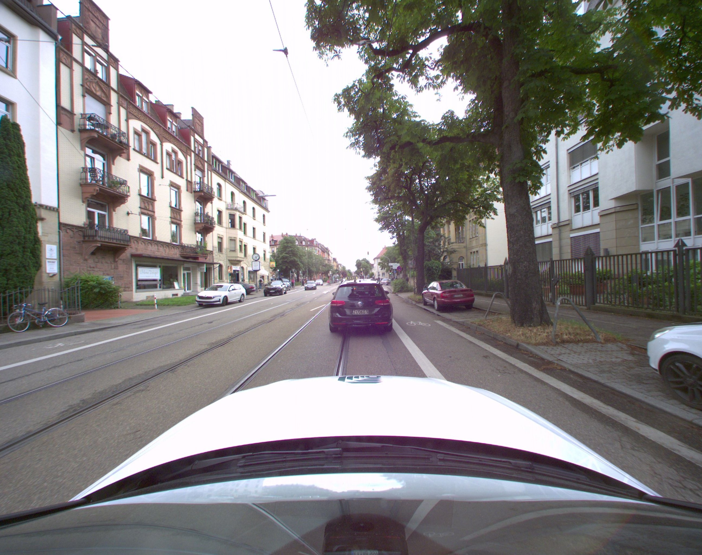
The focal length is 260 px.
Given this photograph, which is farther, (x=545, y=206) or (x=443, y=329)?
(x=545, y=206)

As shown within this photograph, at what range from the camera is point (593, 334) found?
573 centimetres

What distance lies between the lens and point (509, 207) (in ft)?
23.1

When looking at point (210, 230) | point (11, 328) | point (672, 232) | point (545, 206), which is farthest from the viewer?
point (210, 230)

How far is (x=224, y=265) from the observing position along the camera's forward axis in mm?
34608

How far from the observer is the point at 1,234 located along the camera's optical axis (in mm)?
8878

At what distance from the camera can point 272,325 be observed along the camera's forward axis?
8.43 metres

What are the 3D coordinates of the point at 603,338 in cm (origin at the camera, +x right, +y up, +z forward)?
(533, -133, 566)

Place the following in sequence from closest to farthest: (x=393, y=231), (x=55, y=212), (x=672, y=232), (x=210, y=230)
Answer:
(x=672, y=232) < (x=55, y=212) < (x=393, y=231) < (x=210, y=230)

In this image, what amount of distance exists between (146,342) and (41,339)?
414 centimetres

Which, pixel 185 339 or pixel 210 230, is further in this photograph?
pixel 210 230

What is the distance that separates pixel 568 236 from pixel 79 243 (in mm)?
31974

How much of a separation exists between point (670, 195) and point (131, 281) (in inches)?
1318

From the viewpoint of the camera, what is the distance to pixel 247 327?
27.7 feet

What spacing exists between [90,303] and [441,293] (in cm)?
1964

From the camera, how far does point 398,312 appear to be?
455 inches

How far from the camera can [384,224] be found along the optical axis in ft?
97.6

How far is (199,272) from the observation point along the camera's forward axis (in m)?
29.3

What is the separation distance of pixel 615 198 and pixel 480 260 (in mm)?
16372

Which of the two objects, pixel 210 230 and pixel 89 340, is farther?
pixel 210 230

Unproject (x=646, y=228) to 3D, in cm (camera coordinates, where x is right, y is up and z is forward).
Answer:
(1616, 261, 1461)

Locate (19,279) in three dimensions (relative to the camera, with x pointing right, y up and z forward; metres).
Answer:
(-11.77, -0.12, 9.19)

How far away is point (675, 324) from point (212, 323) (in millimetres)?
11166
